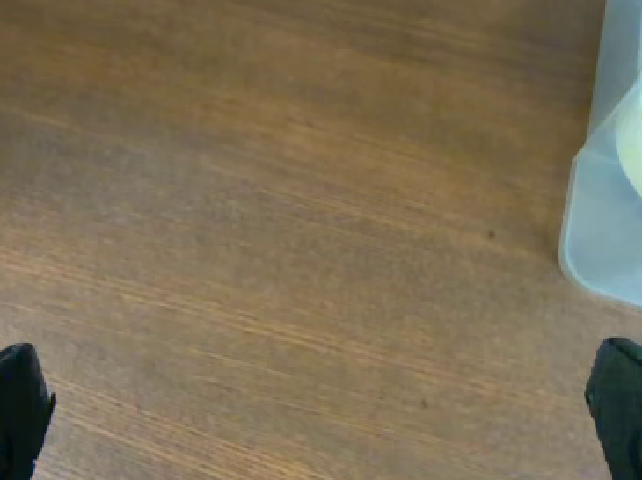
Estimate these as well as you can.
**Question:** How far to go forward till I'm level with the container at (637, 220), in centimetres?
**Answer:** 19.0 centimetres

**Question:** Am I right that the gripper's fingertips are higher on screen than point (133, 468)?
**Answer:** Yes

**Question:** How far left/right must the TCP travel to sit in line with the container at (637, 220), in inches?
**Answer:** Right: 6.5 inches

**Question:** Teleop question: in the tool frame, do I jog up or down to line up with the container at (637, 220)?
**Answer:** Down

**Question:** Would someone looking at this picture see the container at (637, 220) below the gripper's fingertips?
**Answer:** No

